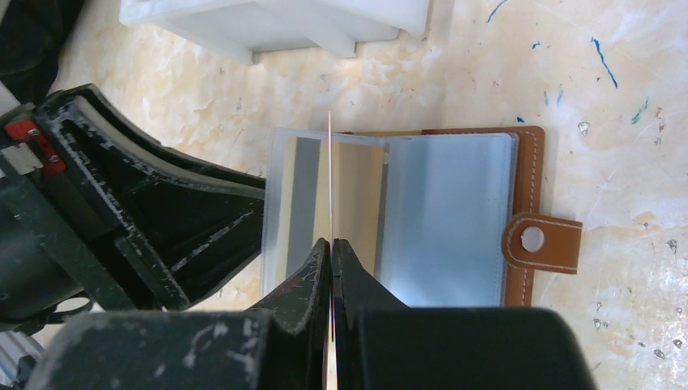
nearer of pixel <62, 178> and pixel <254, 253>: Pixel <62, 178>.
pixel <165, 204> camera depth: 0.15 metres.
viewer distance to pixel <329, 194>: 0.17 metres.
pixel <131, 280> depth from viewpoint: 0.15 metres.
